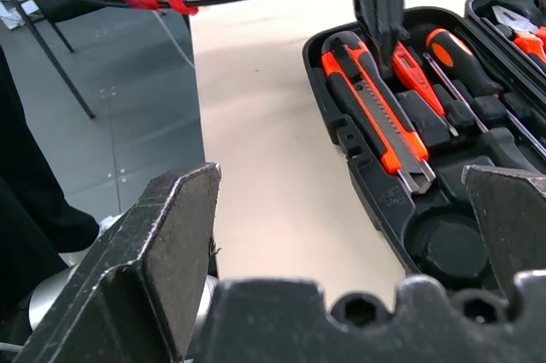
In the real world, how wide is the screwdriver handle seen at 456,58?
A) 6.3 cm
B) 1.8 cm
C) 3.4 cm
-> B)
Checking: how far is the screwdriver handle seen at 456,58 from my camera right now?
A) 11.9 cm
B) 8.3 cm
C) 16.8 cm
D) 23.9 cm
-> D)
Kindly provide the distance between the black-and-orange screwdriver seen at 406,68 and the screwdriver handle seen at 456,58.
-> 3.0 cm.
